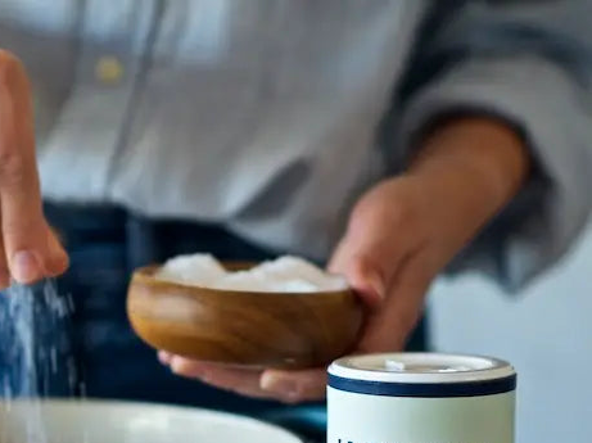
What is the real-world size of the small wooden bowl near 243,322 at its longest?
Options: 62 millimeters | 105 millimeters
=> 105 millimeters
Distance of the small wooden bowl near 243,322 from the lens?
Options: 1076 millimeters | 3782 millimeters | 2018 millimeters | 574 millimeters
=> 1076 millimeters
